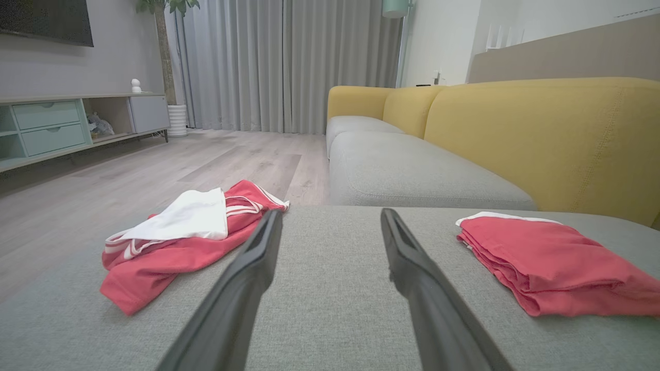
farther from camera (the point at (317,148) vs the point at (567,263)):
the point at (317,148)
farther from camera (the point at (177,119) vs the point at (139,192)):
the point at (177,119)
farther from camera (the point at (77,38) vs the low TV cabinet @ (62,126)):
the point at (77,38)
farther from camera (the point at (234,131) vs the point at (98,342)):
the point at (234,131)
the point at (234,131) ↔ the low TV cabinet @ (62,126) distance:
6.9 feet
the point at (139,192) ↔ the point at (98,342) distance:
5.0 feet
